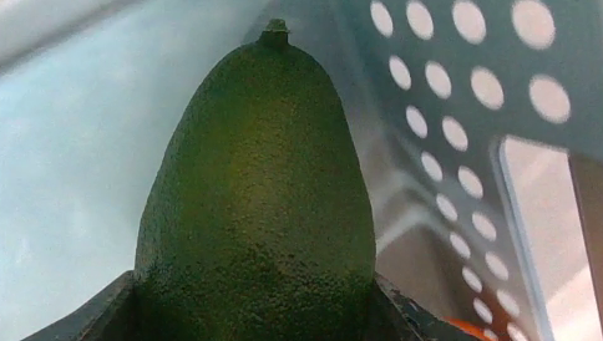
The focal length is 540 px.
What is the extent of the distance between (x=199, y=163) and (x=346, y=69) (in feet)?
0.210

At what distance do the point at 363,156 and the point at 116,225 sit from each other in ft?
0.254

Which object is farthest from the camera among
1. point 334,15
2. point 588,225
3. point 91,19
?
point 334,15

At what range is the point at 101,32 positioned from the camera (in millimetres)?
133

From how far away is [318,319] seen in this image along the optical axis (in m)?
0.112

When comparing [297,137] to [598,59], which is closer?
[598,59]

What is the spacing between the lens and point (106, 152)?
0.464 ft

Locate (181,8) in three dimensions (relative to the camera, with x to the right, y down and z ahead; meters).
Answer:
(-0.031, -0.041, 0.139)

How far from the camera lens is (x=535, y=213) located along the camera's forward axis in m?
0.208

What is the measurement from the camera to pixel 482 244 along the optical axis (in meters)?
0.155

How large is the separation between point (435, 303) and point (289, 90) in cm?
11.4

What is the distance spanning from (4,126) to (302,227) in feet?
0.266

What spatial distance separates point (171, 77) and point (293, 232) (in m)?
0.060

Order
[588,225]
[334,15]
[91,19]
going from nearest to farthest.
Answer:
[588,225] < [91,19] < [334,15]

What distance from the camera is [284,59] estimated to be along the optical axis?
0.121m

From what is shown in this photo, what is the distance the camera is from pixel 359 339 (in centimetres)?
12.4

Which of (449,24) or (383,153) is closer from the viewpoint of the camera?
(449,24)

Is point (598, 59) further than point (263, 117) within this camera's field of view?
No

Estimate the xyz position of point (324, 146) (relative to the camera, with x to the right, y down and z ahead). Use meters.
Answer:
(0.005, -0.005, 0.118)

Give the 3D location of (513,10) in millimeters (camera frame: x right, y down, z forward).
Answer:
(36, -27, 97)

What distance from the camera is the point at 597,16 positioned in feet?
0.278

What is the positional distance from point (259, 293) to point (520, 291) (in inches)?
3.21

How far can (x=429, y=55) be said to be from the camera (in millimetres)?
126
